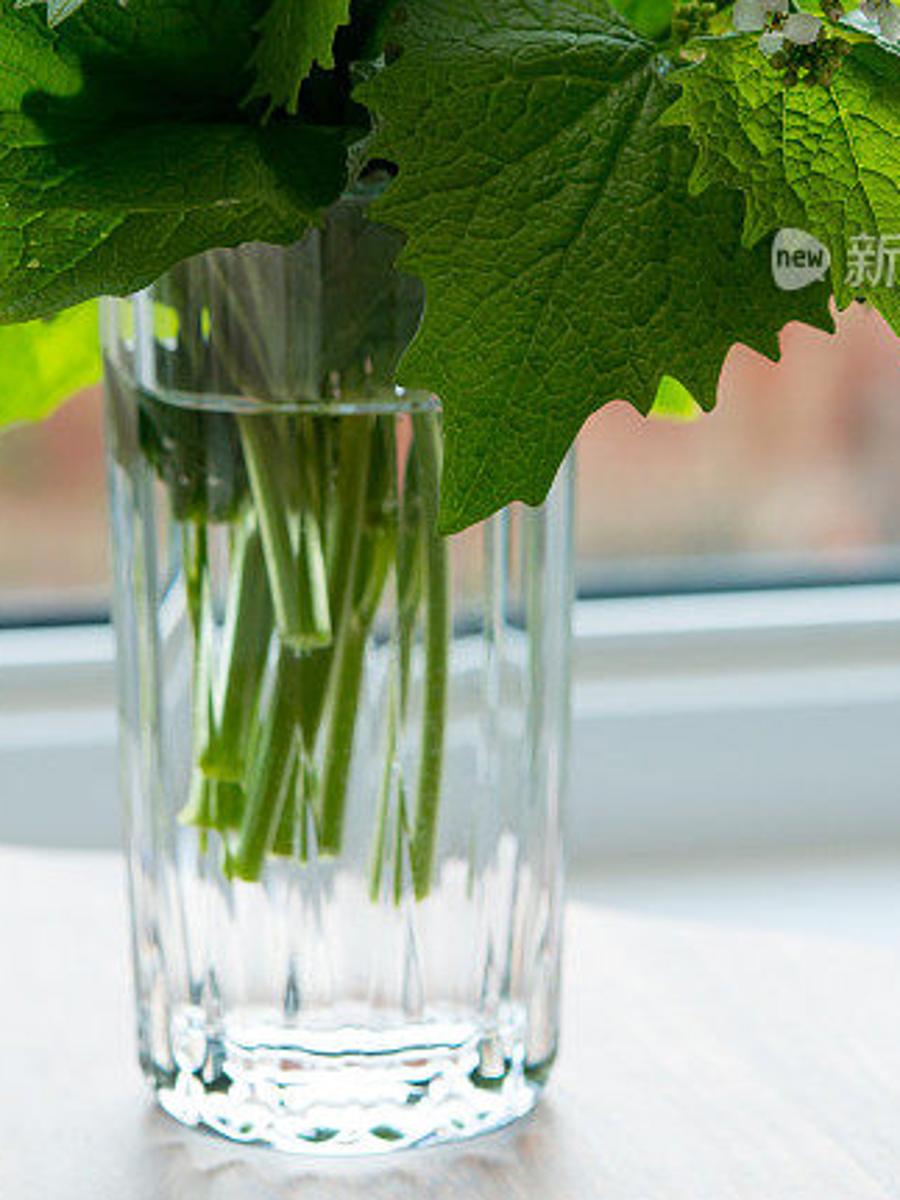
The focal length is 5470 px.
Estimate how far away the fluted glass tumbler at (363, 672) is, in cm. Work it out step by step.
Edge pixels: (339, 205), (387, 1151)
Real size ≈ 14.6 cm
Size in pixels = √((387 − 339)² + (1151 − 205)²) = 947 px
Depth = focal length × real size / size in pixels = 5470 × 14.6 / 947 = 84.3 cm
